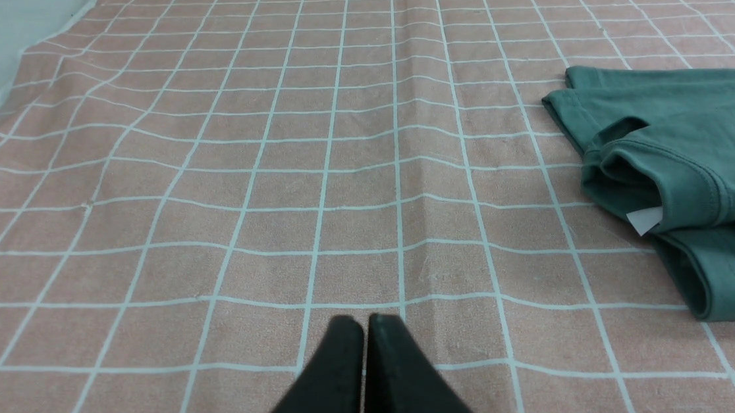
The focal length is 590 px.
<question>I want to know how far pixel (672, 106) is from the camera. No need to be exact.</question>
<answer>roughly 43 cm</answer>
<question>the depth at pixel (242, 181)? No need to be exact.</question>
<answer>roughly 38 cm</answer>
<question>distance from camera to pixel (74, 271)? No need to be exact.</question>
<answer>roughly 32 cm</answer>
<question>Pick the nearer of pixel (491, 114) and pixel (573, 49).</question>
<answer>pixel (491, 114)</answer>
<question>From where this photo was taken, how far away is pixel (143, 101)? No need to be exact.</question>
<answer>roughly 47 cm</answer>
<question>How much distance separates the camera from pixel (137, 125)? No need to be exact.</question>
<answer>roughly 43 cm</answer>
